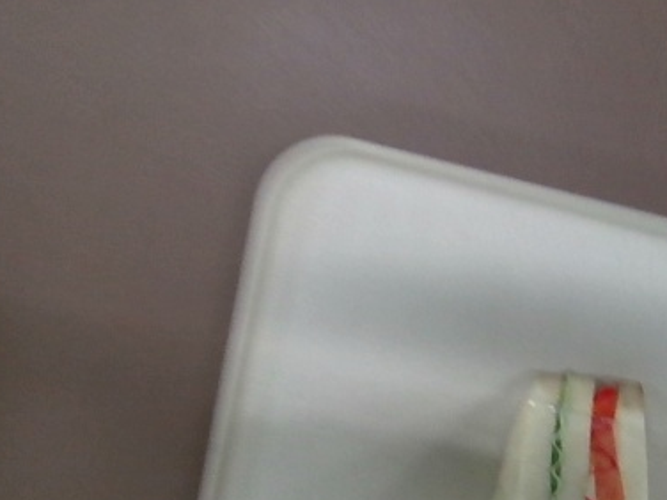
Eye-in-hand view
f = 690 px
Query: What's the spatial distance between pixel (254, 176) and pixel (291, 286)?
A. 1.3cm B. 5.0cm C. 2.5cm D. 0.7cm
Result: B. 5.0cm
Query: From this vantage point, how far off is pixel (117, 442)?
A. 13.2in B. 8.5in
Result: A. 13.2in
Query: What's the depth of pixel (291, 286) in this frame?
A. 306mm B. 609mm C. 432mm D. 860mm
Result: A. 306mm
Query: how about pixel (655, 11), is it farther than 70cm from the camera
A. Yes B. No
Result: B. No
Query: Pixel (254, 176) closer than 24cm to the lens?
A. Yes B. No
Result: B. No
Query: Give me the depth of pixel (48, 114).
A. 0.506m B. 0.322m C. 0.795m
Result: B. 0.322m
